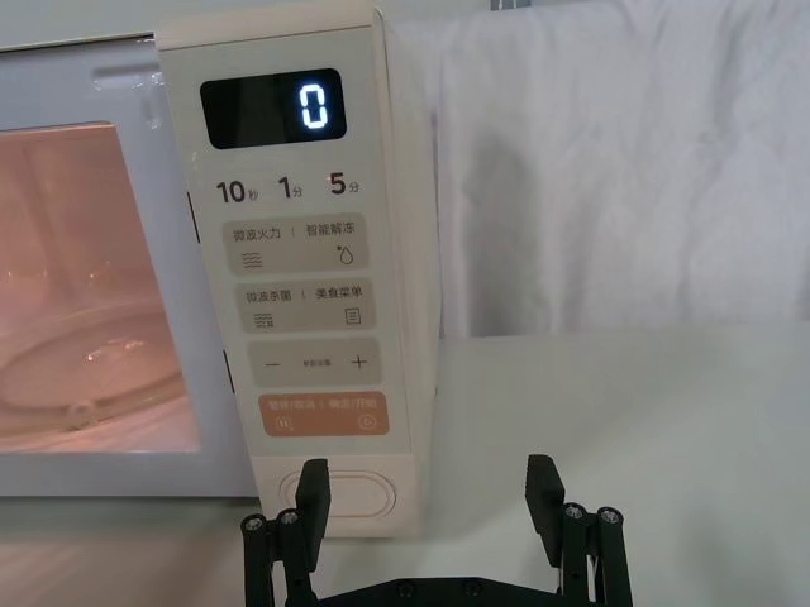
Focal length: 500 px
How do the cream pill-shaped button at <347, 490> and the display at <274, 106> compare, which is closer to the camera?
The display
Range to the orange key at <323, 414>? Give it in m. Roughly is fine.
0.23 m
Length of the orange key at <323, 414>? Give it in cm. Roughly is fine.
6 cm
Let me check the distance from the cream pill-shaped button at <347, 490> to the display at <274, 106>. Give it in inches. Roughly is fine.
7 in
